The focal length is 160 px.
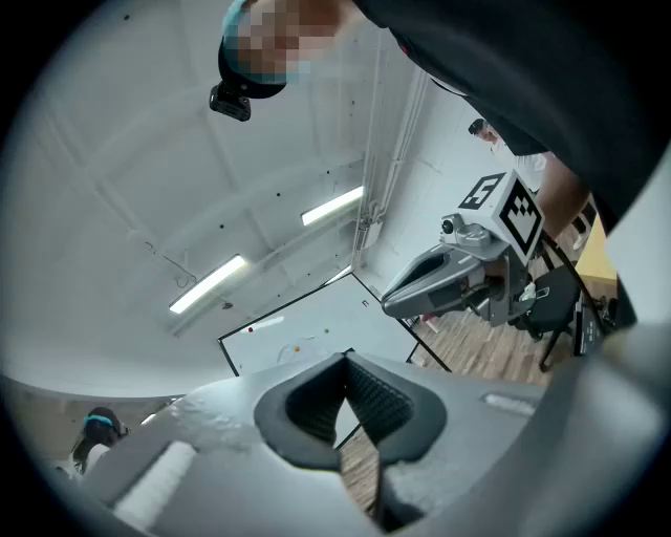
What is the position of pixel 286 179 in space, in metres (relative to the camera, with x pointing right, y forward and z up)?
(-0.867, 2.346, 1.511)

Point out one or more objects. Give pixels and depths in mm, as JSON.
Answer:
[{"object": "board", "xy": [299, 333], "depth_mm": 988}]

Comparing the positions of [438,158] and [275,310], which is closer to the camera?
[275,310]

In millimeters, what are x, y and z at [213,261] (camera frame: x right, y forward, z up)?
(-2228, 2378, 163)

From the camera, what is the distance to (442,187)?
2.428 metres

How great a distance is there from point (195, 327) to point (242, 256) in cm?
209.9

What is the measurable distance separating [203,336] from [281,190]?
3.882 m

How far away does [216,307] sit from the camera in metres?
2.892

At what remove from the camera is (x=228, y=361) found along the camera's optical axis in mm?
718

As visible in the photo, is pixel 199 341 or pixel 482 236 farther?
pixel 199 341

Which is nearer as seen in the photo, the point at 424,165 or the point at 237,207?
the point at 237,207

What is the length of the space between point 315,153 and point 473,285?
300.1 centimetres

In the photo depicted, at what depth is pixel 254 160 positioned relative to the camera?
179.4 centimetres

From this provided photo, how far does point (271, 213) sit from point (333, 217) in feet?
4.701

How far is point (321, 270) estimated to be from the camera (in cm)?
478.4

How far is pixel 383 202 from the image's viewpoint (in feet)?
10.867

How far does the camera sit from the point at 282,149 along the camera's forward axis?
76.09 inches

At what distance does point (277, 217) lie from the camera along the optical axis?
274.8cm
